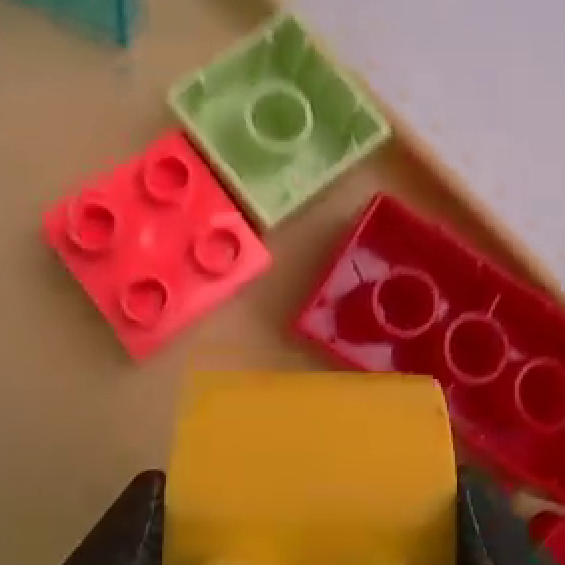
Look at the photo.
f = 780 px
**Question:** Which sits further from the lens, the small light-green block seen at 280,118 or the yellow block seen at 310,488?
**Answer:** The small light-green block.

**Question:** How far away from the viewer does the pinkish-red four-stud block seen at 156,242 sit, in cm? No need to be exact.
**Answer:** 14 cm.

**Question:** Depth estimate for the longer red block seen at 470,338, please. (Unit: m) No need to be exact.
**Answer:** 0.15 m.

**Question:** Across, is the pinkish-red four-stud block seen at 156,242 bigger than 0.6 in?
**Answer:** Yep.

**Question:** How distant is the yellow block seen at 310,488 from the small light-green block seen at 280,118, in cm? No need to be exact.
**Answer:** 9 cm.

